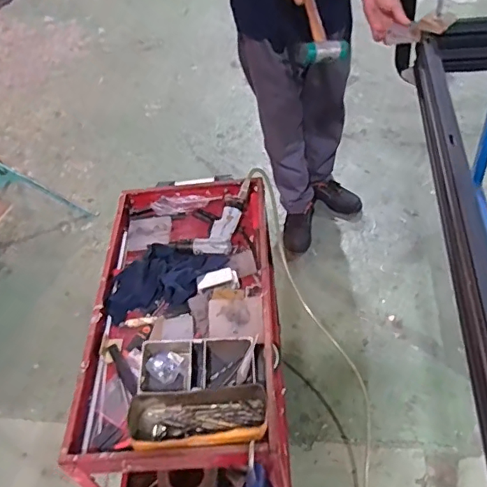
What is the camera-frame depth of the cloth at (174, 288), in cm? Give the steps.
Edge pixels: (106, 312), (228, 257)
Actual size across the line of sight ≈ 28.9 cm
Size in the image = √((228 - 106)² + (312 - 257)²) = 134 px
Focal length ≈ 500 px
Depth = focal length · actual size / size in the image = 500 · 28.9 / 134 = 107.8 cm
